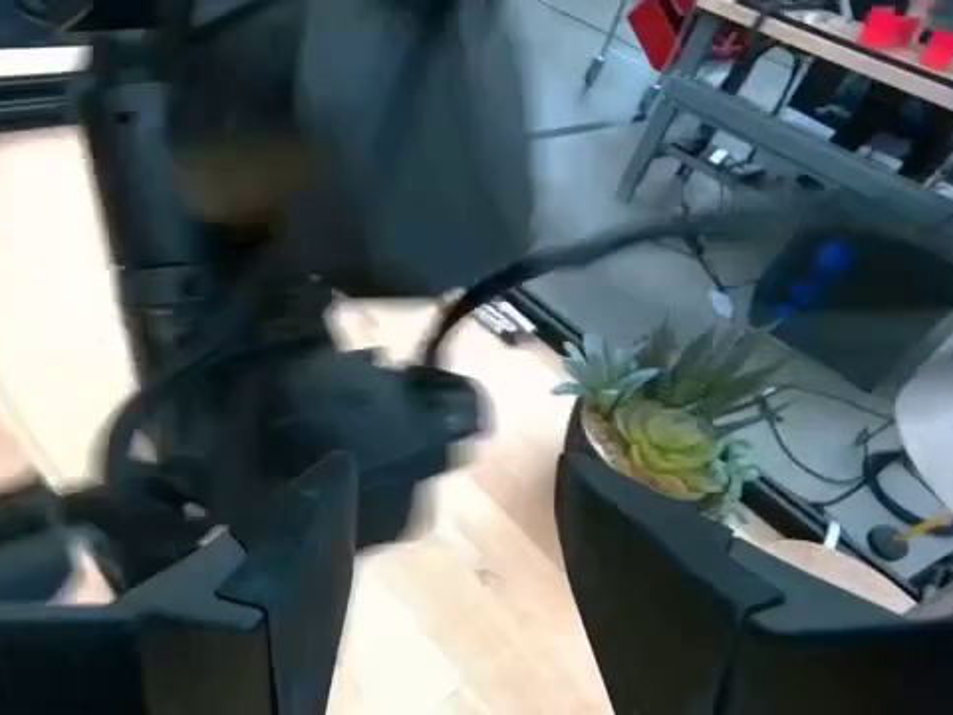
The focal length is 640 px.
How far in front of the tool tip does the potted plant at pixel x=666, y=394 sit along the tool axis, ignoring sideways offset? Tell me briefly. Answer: 25.9 cm more.
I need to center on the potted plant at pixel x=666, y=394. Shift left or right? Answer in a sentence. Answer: It's right for the potted plant at pixel x=666, y=394.
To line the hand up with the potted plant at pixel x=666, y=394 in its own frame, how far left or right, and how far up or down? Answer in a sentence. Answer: It's 15.0 cm right and 9.9 cm down.
